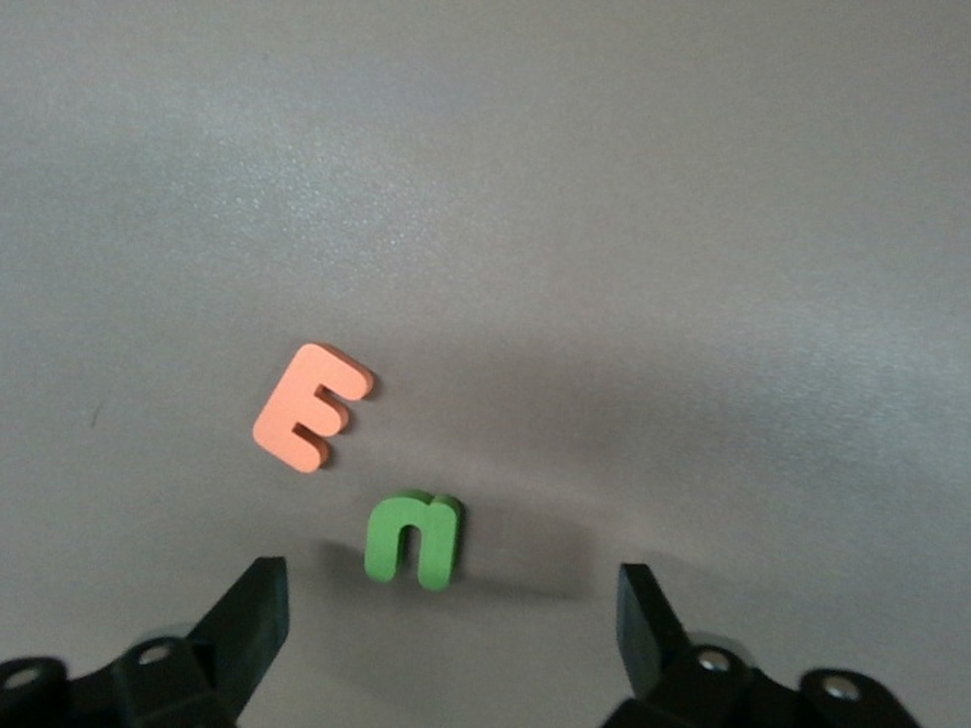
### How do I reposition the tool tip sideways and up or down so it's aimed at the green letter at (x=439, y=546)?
That's 0.1 inches to the left and 0.6 inches up.

